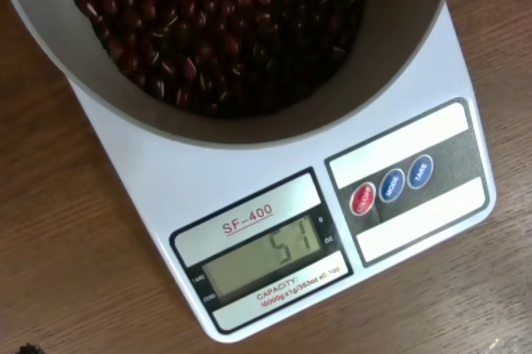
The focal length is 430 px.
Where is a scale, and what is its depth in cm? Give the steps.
Pixel: (279, 222)
Edges: (141, 217), (483, 139)
Size in pixels = sqrt((483 - 141)^2 + (217 - 139)^2) = 351 px
Actual size: about 15.5 cm
Depth = focal length * actual size / size in pixels = 430 * 15.5 / 351 = 19.0 cm
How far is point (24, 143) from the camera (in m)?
0.189
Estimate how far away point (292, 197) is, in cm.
18.7
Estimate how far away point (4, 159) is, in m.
0.189
